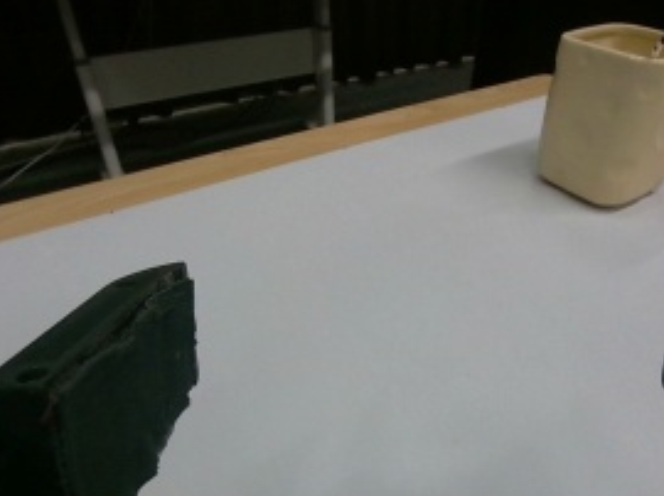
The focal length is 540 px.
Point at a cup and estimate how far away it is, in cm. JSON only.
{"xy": [625, 114], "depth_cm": 35.2}
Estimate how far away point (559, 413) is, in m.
0.249
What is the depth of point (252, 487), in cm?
21.6
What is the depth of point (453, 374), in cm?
26.7
